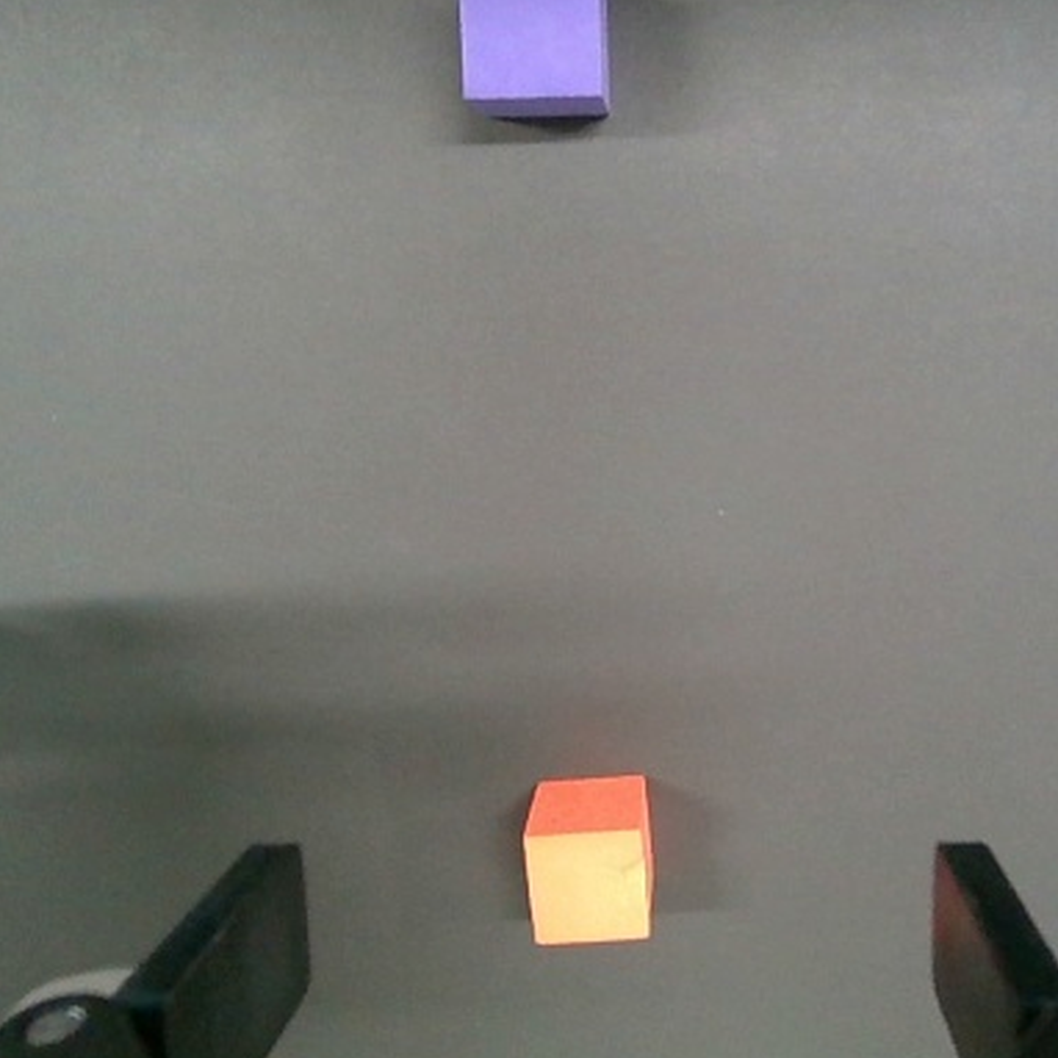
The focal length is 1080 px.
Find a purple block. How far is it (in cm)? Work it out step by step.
Location: (530, 6)
Edge pixels: (460, 38), (604, 31)
Apparent span = √((604 − 460)² + (38 − 31)²) = 144 px
Actual span ≈ 6.3 cm
Distance = focal length × actual span / apparent span = 1080 × 6.3 / 144 = 47.2 cm
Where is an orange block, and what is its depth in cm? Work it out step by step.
Location: (591, 871)
Edge pixels: (583, 778), (593, 939)
Apparent span = √((593 − 583)² + (939 − 778)²) = 161 px
Actual span ≈ 8.3 cm
Distance = focal length × actual span / apparent span = 1080 × 8.3 / 161 = 55.7 cm
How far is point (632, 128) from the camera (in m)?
0.530
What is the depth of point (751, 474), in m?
0.565
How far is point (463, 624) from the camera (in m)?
0.582
